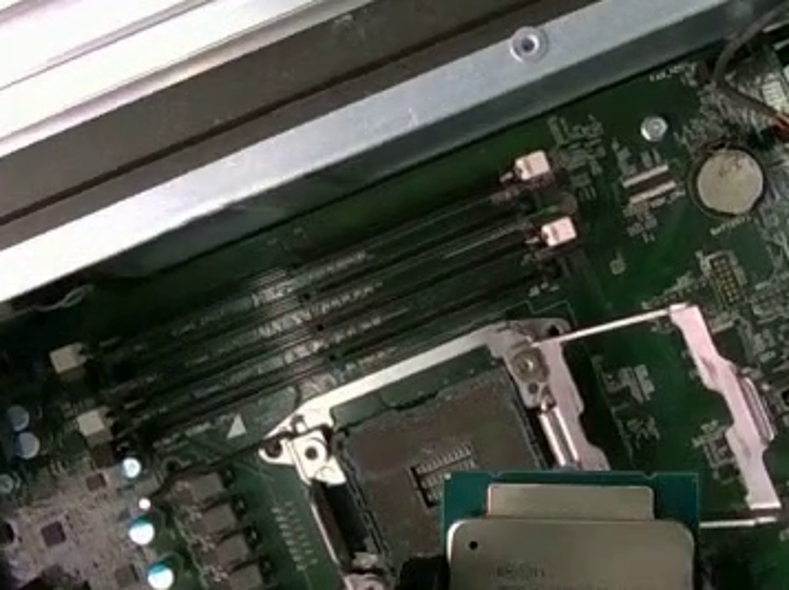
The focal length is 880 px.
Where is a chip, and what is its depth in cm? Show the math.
Position in the image: (401, 458)
Edge pixels: (362, 501), (528, 435)
Size in the image = sqrt((528 - 362)**2 + (501 - 435)**2) = 179 px
Actual size ~ 5.5 cm
Distance from the camera = focal length * actual size / size in the image = 880 * 5.5 / 179 = 27.0 cm
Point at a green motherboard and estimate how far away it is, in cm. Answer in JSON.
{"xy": [188, 460], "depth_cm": 27.0}
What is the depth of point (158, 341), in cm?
26.9
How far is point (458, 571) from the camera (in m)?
0.15
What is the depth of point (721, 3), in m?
0.12
